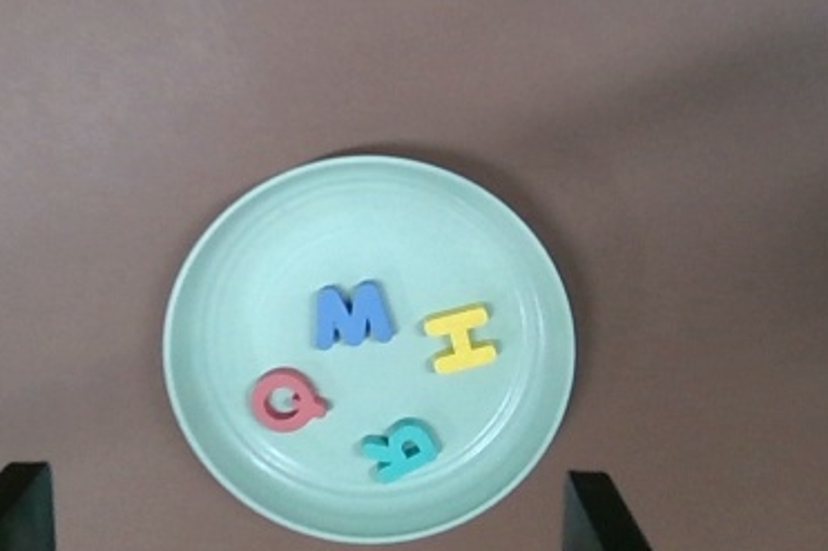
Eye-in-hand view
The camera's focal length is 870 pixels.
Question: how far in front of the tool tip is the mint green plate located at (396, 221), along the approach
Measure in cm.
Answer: 26.6cm

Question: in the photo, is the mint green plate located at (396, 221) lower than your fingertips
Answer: no

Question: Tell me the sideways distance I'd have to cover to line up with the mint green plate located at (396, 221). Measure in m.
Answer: right: 0.025m

